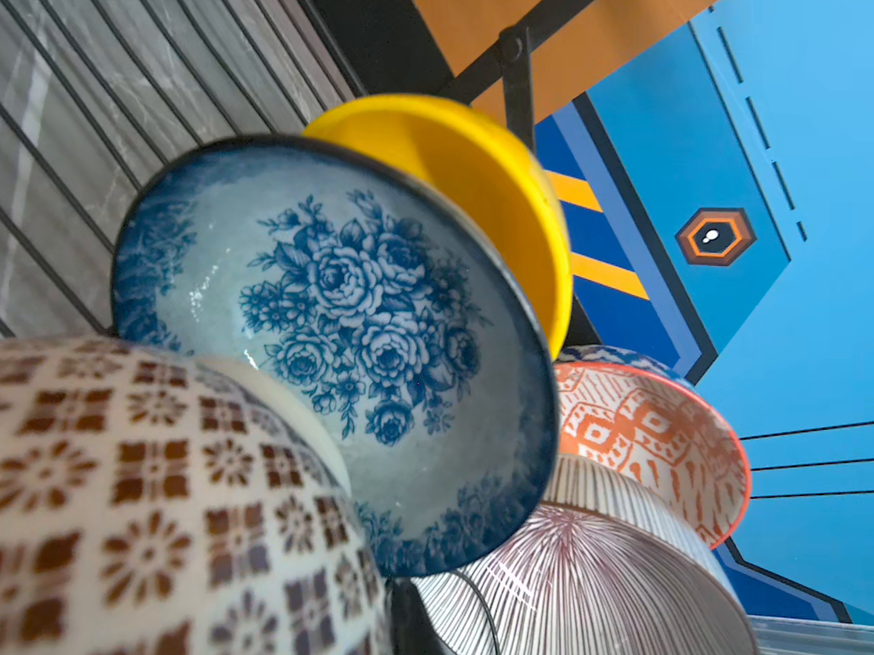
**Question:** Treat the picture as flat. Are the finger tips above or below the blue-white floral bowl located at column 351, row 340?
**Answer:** below

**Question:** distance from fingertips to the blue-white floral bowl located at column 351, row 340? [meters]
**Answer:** 0.082

